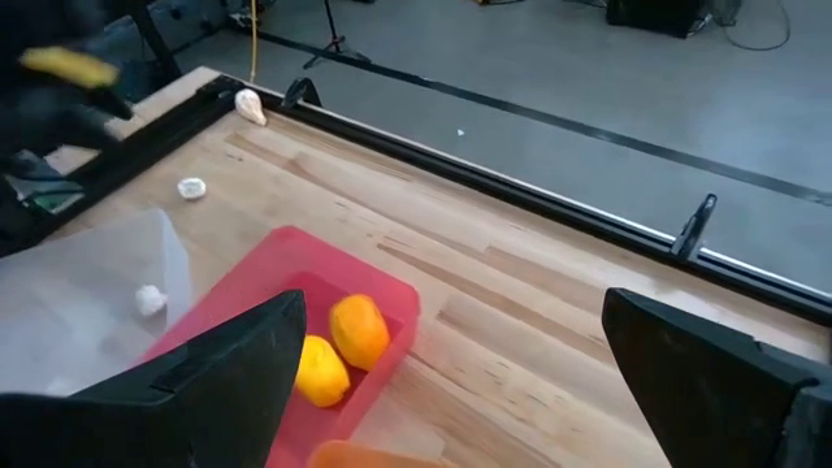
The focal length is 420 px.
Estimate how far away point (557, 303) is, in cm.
44.1
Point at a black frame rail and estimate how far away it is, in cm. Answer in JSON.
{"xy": [148, 144], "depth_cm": 66.2}
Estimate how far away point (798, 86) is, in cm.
211.8
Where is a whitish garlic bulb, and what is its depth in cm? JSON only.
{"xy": [247, 99], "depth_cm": 68.0}
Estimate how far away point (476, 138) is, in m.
2.080
